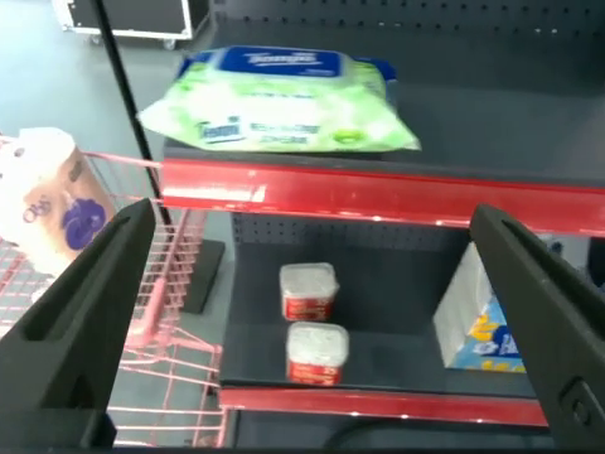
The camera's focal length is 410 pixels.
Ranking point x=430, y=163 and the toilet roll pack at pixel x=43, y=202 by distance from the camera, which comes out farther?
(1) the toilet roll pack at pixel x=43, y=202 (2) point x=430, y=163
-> (1)
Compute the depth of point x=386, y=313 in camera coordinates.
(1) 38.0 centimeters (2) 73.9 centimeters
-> (2)
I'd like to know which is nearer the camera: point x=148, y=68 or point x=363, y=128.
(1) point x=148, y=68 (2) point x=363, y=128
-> (2)
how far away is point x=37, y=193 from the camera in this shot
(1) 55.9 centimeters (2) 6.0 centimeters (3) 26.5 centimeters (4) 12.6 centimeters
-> (1)
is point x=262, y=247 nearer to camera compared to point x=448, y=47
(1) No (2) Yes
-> (1)
